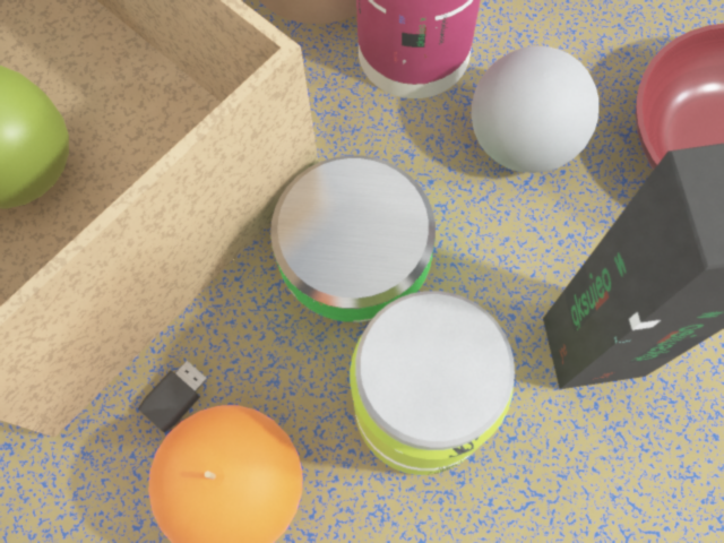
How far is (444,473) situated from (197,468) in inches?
4.98

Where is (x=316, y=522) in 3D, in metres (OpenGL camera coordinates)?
(-0.023, -0.123, -0.377)

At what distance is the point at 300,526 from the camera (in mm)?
377

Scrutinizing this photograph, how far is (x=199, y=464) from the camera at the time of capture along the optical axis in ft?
1.068

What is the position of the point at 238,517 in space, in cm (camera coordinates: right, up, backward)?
(-5.2, -10.3, -32.2)

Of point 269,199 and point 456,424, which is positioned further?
point 269,199

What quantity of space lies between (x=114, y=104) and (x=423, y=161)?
0.609ft

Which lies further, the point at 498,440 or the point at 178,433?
the point at 498,440

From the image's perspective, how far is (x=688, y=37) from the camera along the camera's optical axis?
424 millimetres

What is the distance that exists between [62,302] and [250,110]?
0.112m

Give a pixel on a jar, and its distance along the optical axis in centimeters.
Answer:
[430, 381], 29.3 centimeters

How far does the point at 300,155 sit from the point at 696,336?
21.0 centimetres

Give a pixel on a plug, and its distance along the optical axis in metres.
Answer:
[172,397], 0.390 metres

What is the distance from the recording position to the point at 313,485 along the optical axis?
38.3 cm

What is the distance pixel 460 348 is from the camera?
297 mm

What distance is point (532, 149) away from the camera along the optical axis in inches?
15.39

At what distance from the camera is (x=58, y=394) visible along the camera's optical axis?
364 mm

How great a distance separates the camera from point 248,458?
328mm

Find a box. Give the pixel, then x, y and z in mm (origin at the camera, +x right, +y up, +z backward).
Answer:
(647,277), at (97, -2, -261)

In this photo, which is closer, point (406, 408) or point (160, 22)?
point (406, 408)

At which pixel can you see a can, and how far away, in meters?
(353, 236), 0.389 meters
